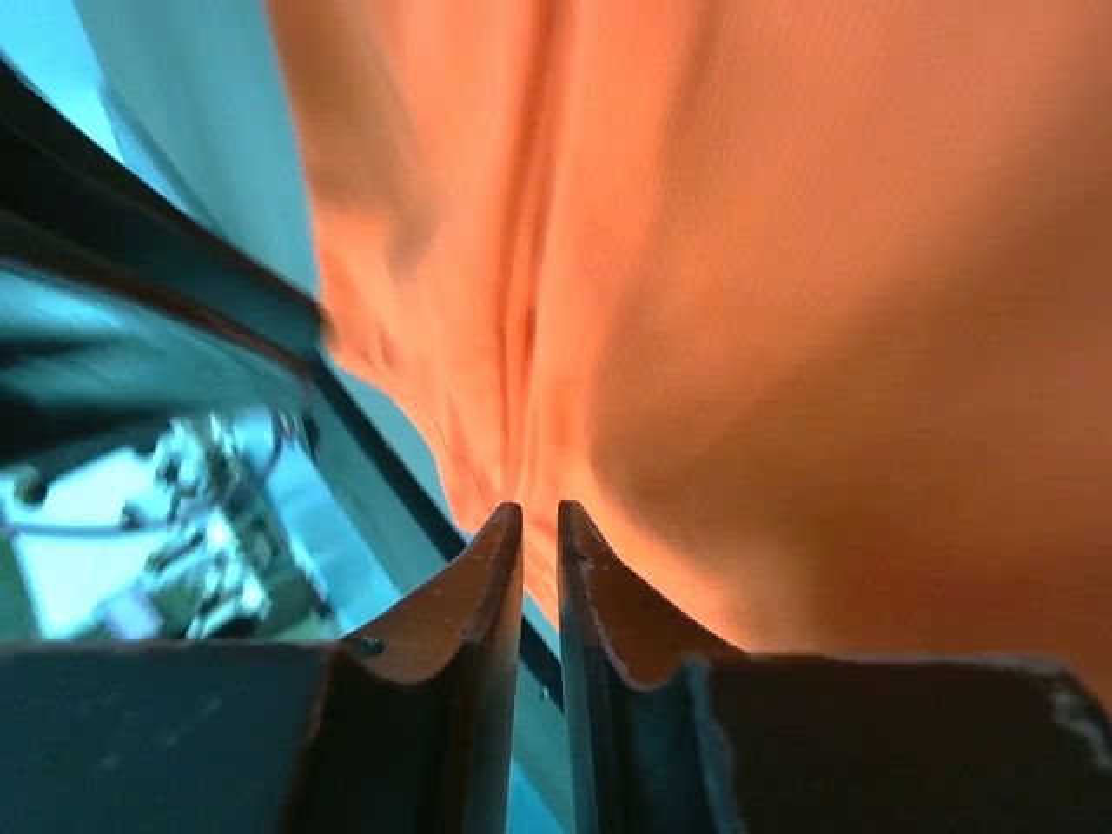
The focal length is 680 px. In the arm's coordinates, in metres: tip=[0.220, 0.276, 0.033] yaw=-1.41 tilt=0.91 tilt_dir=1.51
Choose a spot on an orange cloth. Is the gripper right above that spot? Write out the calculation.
Orange cloth: at (782, 261)
Going straight down, the gripper lands at: (590, 485)
Error right in the image ≈ 0.033 m
Error up in the image ≈ 0.069 m
Image right, in the arm's axes = (cos(yaw), sin(yaw)) = (cos(-1.41), sin(-1.41)) = (0.160, -0.987)
Image up, in the arm's axes = (-sin(yaw), cos(yaw)) = (0.987, 0.160)
Move = error right · image right + error up · image up = 0.033 · (0.160, -0.987) + 0.069 · (0.987, 0.160) = (0.073, -0.022) m
Goal = tip + move = (0.220, 0.276) + (0.073, -0.022) = (0.293, 0.254) m
Length of the move = √(0.073² + (-0.022)²) = 0.076 m
Lined up (within 0.02 m)? 0.076 ≥ 0.02, so no
